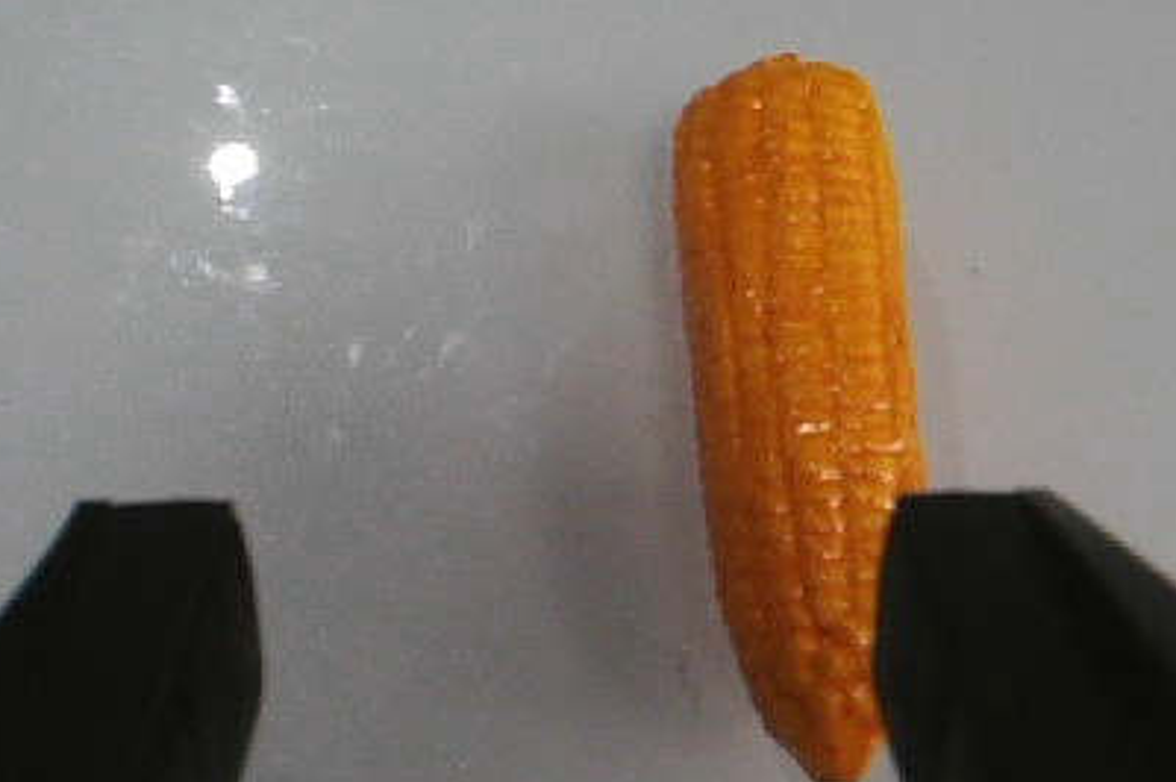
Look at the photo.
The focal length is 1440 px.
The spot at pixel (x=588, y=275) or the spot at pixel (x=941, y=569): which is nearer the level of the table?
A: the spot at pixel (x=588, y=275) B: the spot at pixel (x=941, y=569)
A
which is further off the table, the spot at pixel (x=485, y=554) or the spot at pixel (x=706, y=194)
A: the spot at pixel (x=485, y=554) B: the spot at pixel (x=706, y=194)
B
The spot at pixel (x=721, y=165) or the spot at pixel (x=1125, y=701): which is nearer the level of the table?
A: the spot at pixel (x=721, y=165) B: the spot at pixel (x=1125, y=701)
A
